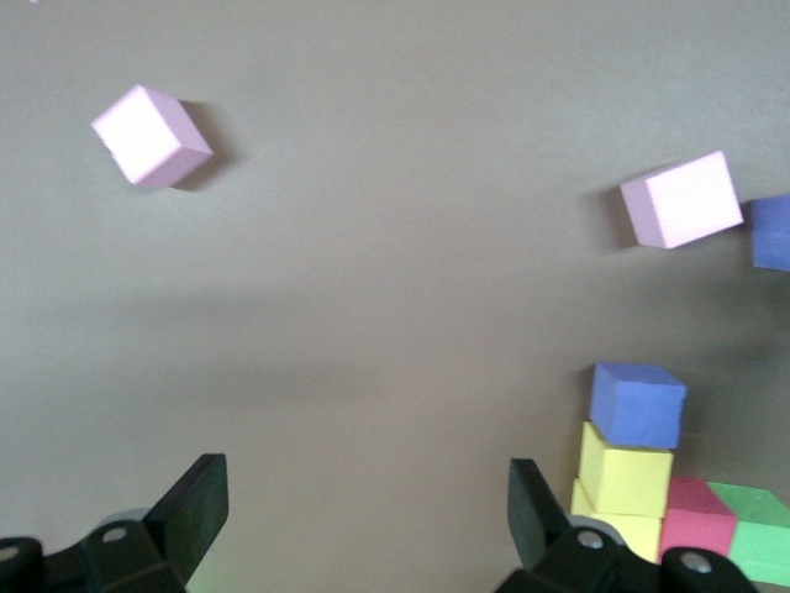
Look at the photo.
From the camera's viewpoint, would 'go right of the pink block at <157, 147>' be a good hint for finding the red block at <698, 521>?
Yes

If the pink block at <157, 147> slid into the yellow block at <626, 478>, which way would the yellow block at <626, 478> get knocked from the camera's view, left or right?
Right

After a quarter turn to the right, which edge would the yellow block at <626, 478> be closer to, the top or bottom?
Bottom

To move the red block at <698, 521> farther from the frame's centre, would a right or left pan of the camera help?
Left

